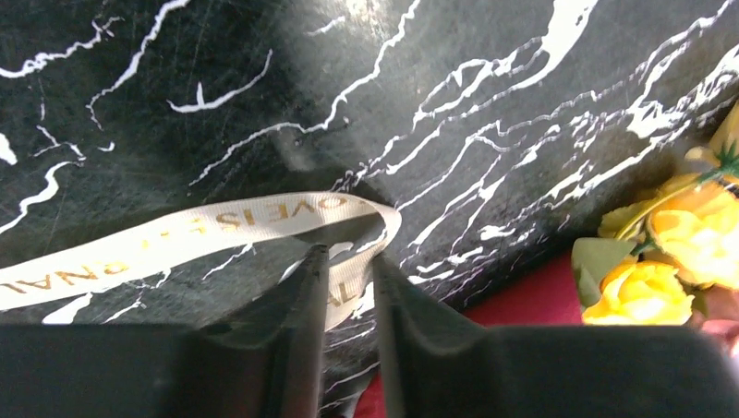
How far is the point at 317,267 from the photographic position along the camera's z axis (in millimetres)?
126

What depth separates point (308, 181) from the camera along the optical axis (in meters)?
0.127

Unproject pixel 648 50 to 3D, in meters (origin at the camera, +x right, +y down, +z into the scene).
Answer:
(0.093, -0.053, 0.136)

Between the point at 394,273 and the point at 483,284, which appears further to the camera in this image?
the point at 483,284

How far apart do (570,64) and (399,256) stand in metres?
0.099

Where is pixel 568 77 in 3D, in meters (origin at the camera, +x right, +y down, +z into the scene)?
(0.065, -0.043, 0.132)

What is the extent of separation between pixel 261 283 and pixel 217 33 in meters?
0.103

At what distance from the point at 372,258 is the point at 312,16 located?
0.346ft

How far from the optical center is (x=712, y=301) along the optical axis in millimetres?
232

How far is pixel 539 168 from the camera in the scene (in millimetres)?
166

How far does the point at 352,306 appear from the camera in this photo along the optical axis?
20.1 cm

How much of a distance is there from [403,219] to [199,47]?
0.099 m

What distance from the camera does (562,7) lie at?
11.1cm

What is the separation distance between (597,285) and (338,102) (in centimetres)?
16.2

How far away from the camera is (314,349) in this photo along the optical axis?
117mm

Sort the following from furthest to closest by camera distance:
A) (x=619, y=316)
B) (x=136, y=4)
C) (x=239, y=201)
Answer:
(x=619, y=316), (x=239, y=201), (x=136, y=4)

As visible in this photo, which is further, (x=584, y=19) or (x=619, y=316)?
(x=619, y=316)

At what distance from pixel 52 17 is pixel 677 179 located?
23.9 cm

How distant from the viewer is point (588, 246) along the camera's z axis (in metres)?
0.199

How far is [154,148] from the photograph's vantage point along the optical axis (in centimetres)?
9.9

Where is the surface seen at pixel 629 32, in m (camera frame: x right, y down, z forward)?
(0.082, -0.055, 0.127)

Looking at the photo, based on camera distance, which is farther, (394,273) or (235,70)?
(394,273)

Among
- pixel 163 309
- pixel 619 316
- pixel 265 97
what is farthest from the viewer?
pixel 619 316
